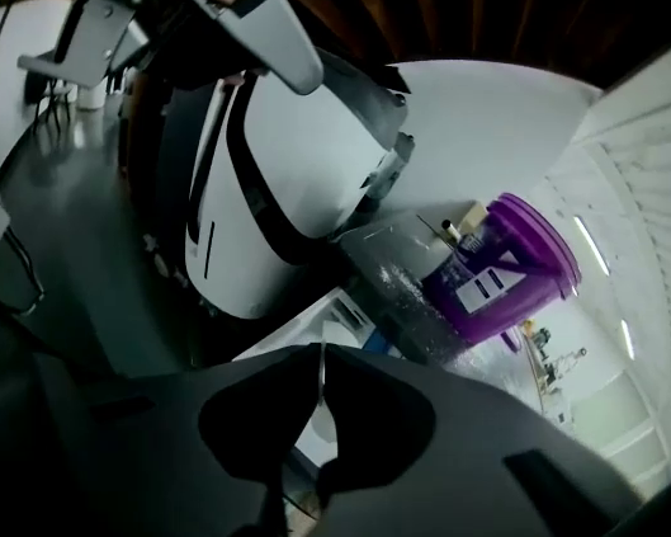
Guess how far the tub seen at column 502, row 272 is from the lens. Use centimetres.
17.7 cm
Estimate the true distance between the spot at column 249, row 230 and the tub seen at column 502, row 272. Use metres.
0.472 m
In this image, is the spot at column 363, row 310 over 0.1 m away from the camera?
yes
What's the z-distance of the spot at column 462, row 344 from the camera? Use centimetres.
21.1 cm
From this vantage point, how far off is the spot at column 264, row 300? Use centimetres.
60.1 cm
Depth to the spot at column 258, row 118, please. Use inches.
11.5 in
